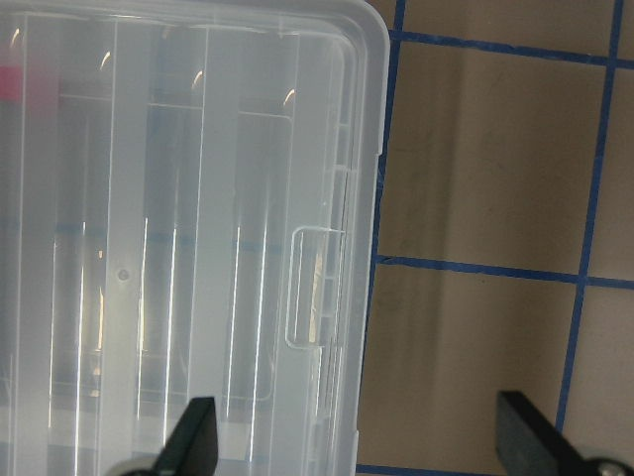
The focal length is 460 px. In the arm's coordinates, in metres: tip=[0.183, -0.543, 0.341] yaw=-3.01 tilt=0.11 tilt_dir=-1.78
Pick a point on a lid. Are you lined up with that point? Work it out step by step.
Lid: pixel (190, 144)
Where the gripper would land: (320, 288)
Offset right in the image ≈ -0.131 m
Offset up in the image ≈ 0.155 m
Image right, in the arm's axes = (cos(yaw), sin(yaw)) = (cos(-3.01), sin(-3.01)) = (-0.991, -0.131)
Image up, in the arm's axes = (-sin(yaw), cos(yaw)) = (0.131, -0.991)
Move = offset right × image right + offset up × image up = -0.131 × (-0.991, -0.131) + 0.155 × (0.131, -0.991) = (0.150, -0.136) m
New position = tip + move = (0.183, -0.543) + (0.150, -0.136) = (0.333, -0.679) m
Distance to move = √(0.150² + (-0.136)²) = 0.202 m
Lined up (within 0.02 m)? 0.202 ≥ 0.02, so no
